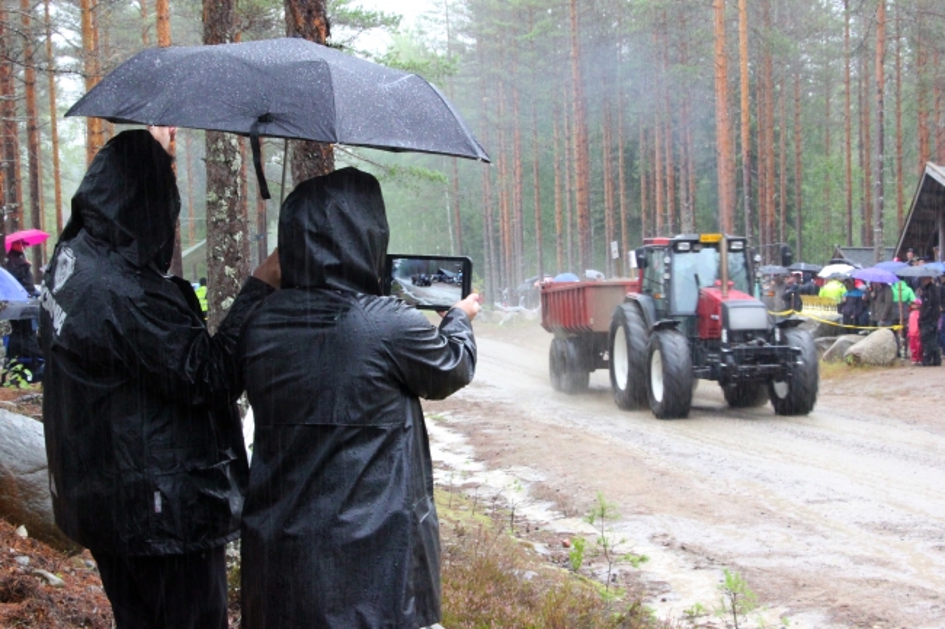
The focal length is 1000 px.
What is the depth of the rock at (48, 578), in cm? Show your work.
Edge pixels: (32, 569), (64, 586)
Actual span ≈ 17.2 cm
Span in the image = √((64 − 32)² + (586 − 569)²) = 36 px
Distance = focal length × actual span ÷ span in the image = 1000 × 17.2 ÷ 36 = 477.8 cm
